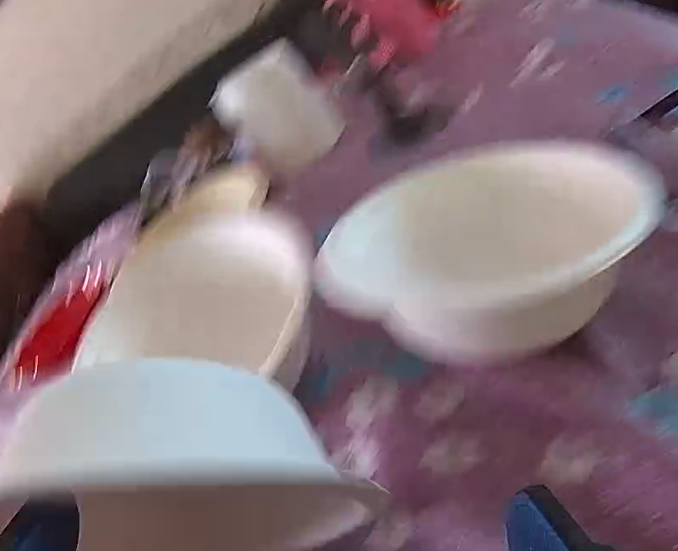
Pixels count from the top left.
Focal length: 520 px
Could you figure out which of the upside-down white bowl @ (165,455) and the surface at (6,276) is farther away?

surface at (6,276)

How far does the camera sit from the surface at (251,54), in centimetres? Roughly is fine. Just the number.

145

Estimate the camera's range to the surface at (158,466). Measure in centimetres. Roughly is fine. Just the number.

9

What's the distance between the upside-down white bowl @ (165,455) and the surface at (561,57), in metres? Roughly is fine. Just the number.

0.39

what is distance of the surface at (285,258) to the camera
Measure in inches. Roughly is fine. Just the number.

10

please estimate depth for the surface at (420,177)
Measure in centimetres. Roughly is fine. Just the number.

24

